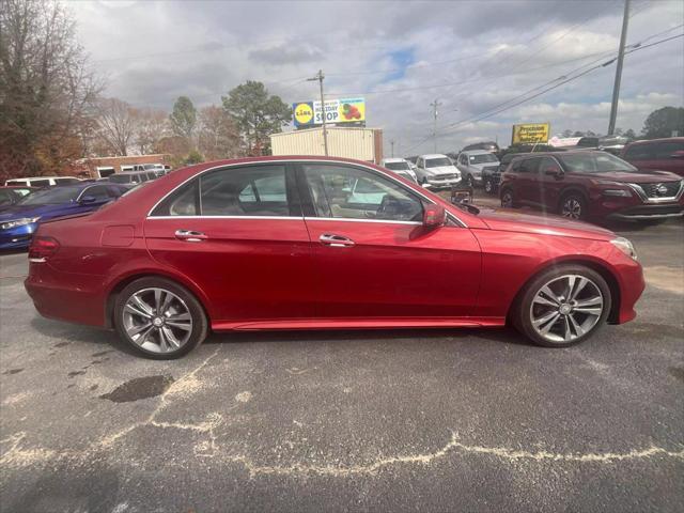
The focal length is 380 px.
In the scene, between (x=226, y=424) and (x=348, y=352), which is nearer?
(x=226, y=424)

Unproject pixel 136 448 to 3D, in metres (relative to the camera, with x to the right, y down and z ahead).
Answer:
(-1.18, 1.10, 2.16)

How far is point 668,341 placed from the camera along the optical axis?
3.13m

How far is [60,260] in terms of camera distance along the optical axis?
2990 millimetres

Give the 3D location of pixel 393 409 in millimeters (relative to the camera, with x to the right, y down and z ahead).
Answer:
(330, 976, 2391)

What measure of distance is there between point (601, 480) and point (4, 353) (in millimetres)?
4611

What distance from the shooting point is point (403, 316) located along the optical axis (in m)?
3.00

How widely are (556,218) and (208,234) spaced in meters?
3.02

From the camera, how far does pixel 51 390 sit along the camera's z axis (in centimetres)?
278

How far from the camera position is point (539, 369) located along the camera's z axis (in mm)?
2771

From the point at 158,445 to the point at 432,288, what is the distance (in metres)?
2.08

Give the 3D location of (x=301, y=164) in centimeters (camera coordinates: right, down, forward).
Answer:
(-32, -74, 301)

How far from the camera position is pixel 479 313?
300cm

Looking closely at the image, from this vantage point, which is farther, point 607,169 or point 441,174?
point 441,174

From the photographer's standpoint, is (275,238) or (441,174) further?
(441,174)

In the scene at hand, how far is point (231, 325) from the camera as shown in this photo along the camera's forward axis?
3.06m

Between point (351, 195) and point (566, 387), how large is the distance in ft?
6.76

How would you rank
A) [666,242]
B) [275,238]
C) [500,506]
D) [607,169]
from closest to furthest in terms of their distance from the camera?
[500,506] → [275,238] → [666,242] → [607,169]

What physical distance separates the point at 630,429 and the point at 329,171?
2.58m

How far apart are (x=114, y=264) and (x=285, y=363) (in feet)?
5.01

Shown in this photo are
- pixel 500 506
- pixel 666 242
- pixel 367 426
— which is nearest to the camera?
pixel 500 506

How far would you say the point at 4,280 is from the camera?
6000 millimetres

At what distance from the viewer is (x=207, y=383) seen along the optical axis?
2.77 meters
